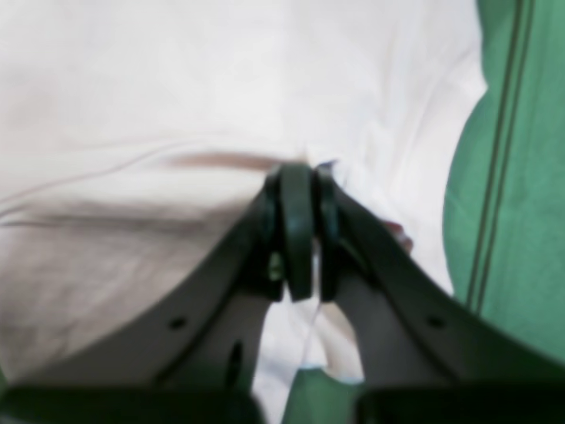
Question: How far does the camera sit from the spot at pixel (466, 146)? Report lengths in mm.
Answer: 162 mm.

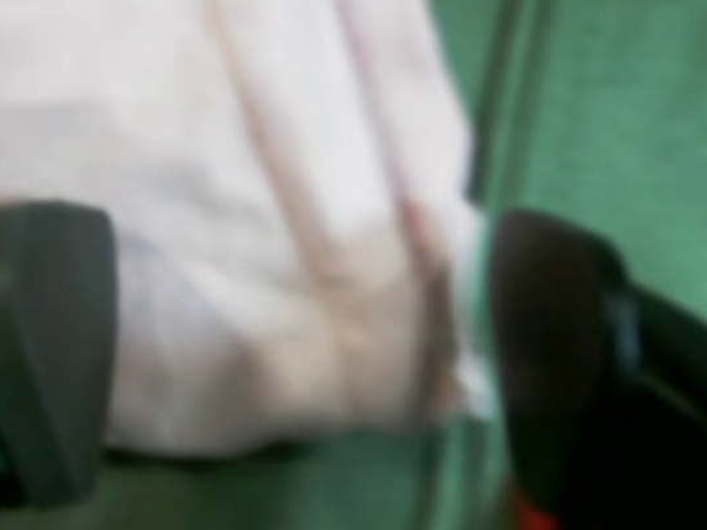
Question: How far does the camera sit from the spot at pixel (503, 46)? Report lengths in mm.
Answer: 129 mm.

